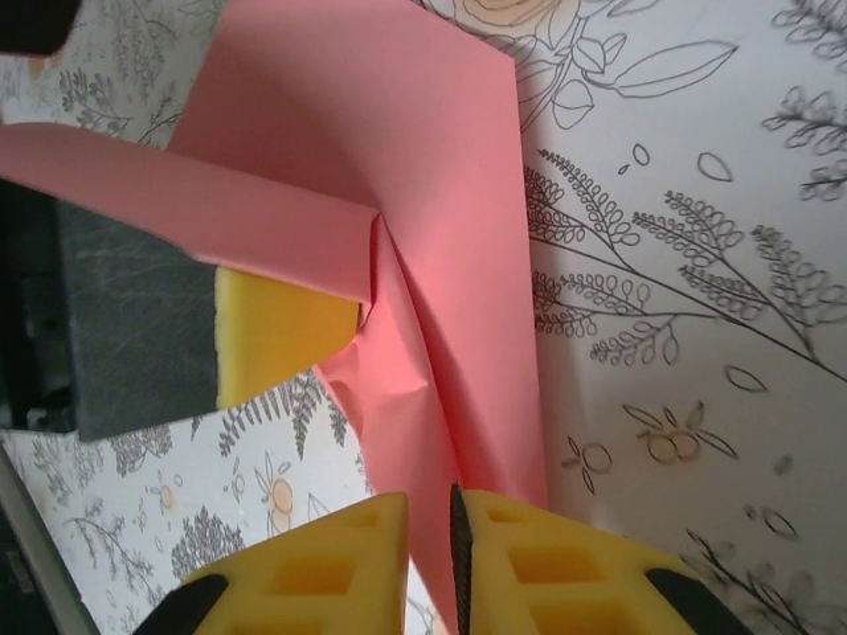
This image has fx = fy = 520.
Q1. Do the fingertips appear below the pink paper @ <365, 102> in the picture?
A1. yes

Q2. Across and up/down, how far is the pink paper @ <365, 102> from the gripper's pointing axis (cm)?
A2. 1.7cm to the left; 6.5cm up

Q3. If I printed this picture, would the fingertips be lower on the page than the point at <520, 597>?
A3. no

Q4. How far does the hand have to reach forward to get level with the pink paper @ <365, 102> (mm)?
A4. approximately 84mm

